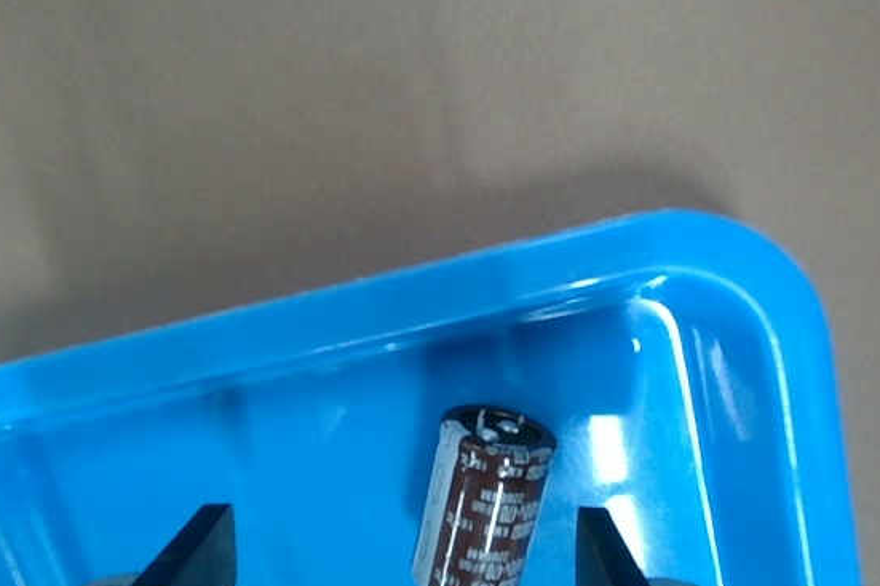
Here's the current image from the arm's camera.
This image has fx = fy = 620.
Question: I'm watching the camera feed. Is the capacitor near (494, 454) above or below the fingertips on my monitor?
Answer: Above.

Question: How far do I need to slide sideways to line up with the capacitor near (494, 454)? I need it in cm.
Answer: 2.2 centimeters to the right.

